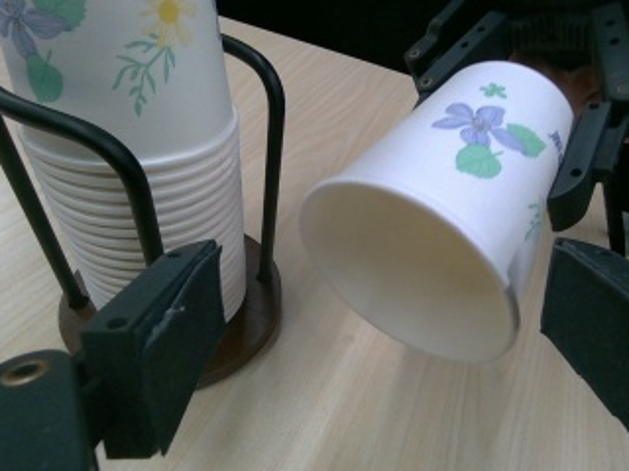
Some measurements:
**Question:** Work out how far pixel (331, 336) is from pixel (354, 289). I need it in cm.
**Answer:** My estimate is 10.2 centimeters.

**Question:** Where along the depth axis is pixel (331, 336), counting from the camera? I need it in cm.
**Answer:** Looks like 22.9 centimeters.

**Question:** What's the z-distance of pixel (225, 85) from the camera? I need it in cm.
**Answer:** 15.1 centimeters or so.

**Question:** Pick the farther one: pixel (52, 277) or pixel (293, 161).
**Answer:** Pixel (293, 161) lies farther out.

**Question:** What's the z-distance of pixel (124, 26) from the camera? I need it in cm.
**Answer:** 11.4 centimeters from the camera.

